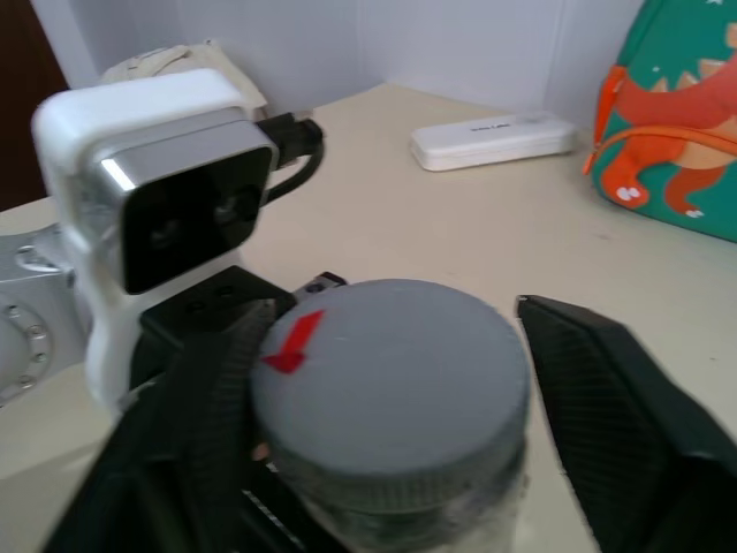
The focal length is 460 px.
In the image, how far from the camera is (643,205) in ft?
1.384

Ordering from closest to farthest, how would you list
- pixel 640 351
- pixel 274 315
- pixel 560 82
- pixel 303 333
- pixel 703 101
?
pixel 640 351 < pixel 303 333 < pixel 274 315 < pixel 703 101 < pixel 560 82

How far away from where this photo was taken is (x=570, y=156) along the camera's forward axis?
55.6cm

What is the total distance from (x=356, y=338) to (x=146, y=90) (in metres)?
0.071

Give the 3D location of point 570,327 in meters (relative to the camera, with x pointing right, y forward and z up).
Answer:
(0.037, 0.078, -0.009)

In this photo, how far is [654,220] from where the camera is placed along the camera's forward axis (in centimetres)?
43.2

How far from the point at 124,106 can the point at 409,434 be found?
0.086 meters

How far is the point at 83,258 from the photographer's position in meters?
0.110

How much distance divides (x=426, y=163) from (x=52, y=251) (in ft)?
1.463

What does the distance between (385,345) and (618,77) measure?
480 millimetres

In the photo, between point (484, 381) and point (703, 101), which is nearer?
point (484, 381)

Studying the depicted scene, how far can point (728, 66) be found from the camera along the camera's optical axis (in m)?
0.368

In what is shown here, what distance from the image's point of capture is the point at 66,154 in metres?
0.088

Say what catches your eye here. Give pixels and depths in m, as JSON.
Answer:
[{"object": "lid", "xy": [392, 392], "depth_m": 0.077}]

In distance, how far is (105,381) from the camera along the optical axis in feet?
0.438

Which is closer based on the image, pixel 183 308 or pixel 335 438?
pixel 335 438

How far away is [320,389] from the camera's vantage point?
79 mm

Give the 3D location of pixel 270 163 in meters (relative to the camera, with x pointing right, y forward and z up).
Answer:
(-0.022, 0.115, 0.028)
